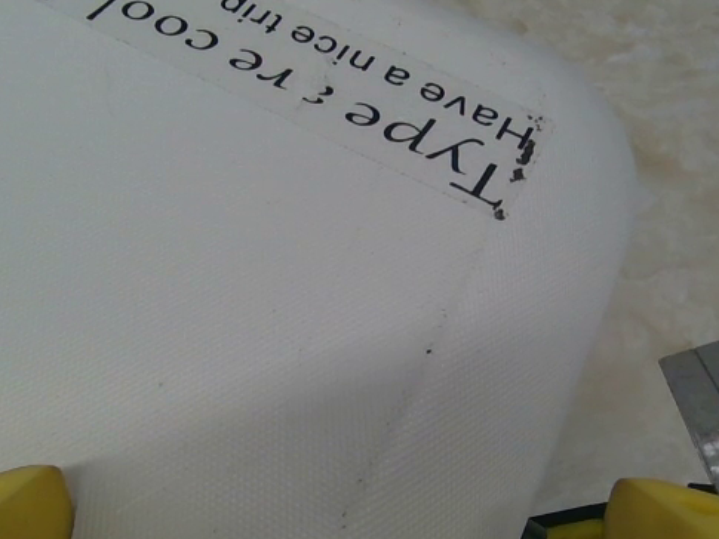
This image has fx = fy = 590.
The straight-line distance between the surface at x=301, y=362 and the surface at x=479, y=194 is 5 cm.
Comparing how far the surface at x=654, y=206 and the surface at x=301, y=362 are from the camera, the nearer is the surface at x=301, y=362.
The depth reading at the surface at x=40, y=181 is 12 cm.
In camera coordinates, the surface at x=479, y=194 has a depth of 13 cm.
